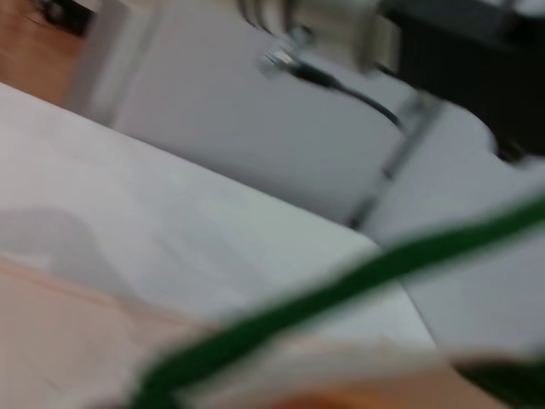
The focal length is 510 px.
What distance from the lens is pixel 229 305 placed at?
0.442 meters

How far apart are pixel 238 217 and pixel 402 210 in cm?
26.1

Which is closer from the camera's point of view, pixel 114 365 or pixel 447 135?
pixel 114 365

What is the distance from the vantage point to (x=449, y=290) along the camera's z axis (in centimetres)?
60.0

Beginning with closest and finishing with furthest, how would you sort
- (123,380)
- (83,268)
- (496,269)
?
(123,380)
(83,268)
(496,269)

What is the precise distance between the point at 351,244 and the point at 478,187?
176 millimetres

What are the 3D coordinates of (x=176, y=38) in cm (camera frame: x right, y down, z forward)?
(-12.2, -20.0, 62.3)

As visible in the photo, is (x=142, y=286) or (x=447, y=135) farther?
(x=447, y=135)

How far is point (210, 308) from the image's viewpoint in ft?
1.398

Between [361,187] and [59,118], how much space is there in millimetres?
419

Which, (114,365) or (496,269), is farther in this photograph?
(496,269)

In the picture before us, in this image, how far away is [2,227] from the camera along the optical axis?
0.389m

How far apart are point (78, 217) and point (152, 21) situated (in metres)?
0.282

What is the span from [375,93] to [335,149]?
0.094 metres

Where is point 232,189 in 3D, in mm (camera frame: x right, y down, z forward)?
(-60, -21, 664)

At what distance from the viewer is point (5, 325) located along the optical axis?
313mm

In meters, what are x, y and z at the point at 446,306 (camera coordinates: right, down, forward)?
(0.193, 0.115, 0.594)

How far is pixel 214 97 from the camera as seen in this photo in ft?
2.181

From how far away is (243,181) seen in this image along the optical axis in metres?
0.730

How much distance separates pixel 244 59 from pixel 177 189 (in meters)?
0.190

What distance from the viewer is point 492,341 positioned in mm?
527

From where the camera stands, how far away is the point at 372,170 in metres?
0.759

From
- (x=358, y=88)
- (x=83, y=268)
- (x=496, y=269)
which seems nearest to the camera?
(x=83, y=268)
